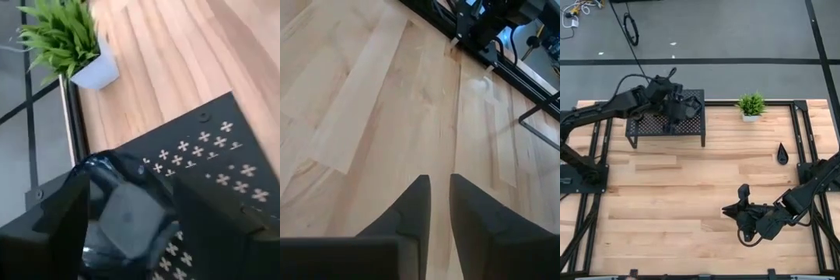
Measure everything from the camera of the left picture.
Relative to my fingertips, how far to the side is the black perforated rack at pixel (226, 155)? right 6.3 centimetres
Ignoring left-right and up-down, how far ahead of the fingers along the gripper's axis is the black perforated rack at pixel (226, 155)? roughly 5.1 centimetres
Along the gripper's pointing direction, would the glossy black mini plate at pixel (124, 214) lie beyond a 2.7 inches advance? no
